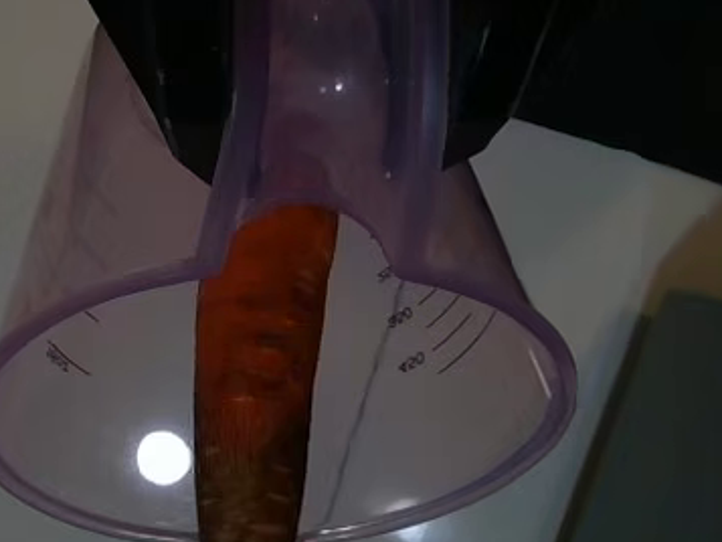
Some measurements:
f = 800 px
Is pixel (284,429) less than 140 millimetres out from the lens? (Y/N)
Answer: Y
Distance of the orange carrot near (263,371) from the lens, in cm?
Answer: 10.7 centimetres
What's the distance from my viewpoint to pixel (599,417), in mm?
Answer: 748 millimetres
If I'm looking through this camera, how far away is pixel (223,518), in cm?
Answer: 11.5 centimetres
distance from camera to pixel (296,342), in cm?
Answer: 10.7 centimetres
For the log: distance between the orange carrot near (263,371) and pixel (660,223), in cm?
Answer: 67.8 centimetres
